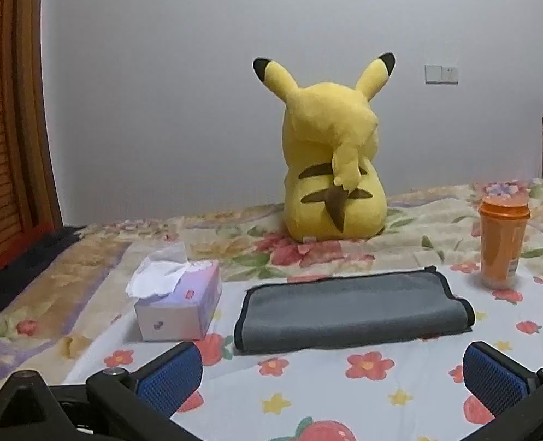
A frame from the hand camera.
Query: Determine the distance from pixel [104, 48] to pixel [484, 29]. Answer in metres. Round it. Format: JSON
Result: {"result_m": 1.87}
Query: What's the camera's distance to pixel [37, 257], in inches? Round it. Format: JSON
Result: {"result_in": 33}
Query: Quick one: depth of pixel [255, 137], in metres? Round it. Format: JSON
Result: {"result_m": 1.87}
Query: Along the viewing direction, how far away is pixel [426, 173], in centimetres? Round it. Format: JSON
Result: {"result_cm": 188}
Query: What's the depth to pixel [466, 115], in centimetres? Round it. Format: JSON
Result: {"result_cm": 179}
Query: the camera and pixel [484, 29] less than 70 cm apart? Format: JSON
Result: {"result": false}
